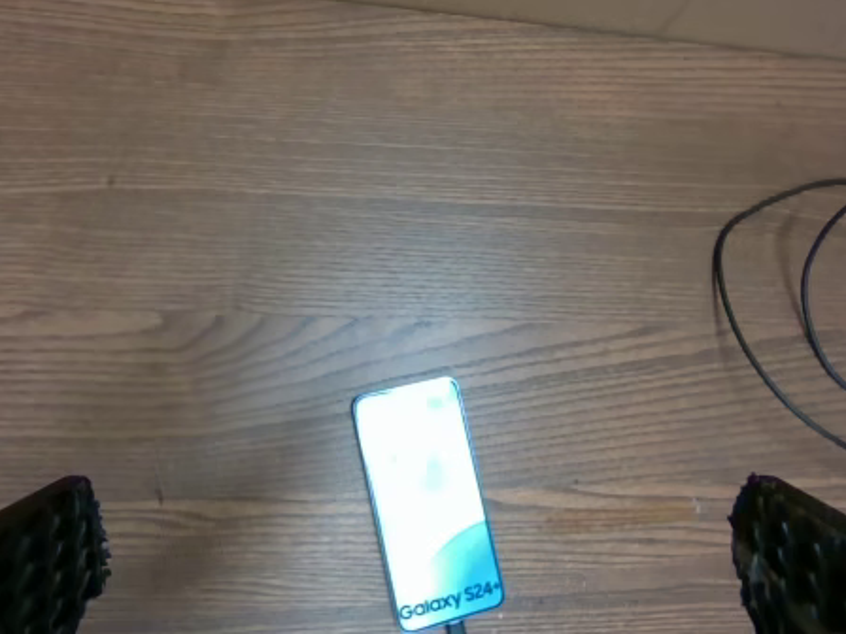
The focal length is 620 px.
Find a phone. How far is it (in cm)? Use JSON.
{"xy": [410, 423], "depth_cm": 42.5}
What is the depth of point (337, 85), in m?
0.475
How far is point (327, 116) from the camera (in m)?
0.468
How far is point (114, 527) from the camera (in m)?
0.387
